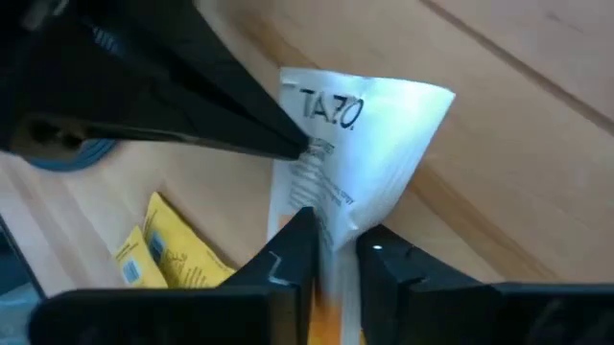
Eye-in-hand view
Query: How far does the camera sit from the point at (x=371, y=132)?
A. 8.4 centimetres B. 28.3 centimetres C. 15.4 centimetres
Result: A. 8.4 centimetres
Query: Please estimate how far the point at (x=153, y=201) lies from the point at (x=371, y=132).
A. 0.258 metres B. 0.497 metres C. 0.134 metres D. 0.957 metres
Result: C. 0.134 metres
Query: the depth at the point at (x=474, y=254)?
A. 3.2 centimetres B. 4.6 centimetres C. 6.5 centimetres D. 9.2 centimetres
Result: D. 9.2 centimetres
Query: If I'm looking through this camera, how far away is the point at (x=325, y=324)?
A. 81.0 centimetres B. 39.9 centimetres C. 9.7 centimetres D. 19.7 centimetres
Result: C. 9.7 centimetres
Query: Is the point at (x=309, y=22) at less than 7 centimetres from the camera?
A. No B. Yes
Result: A. No
